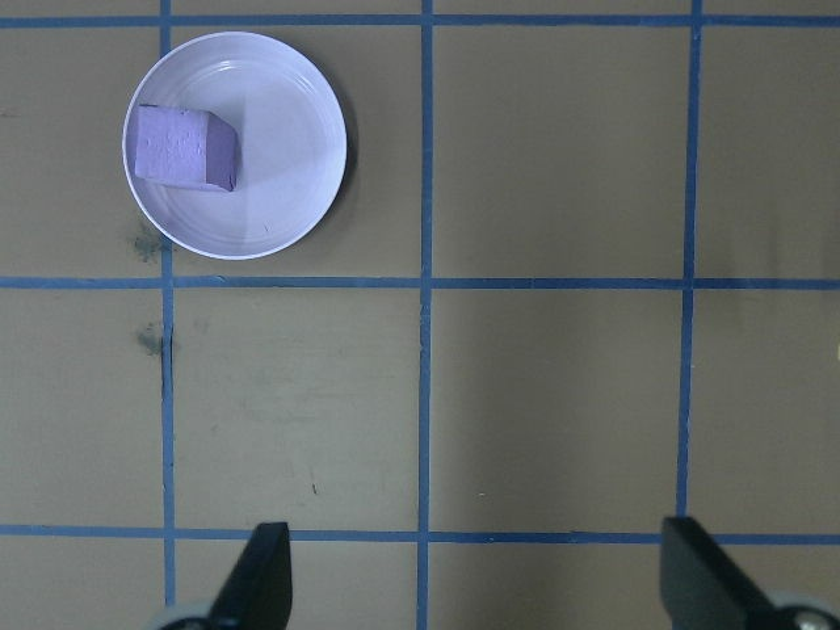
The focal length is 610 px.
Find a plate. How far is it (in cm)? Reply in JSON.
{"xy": [252, 79], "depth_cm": 55.1}
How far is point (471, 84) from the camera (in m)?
0.55
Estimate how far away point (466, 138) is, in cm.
55.3
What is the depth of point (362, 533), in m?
0.57
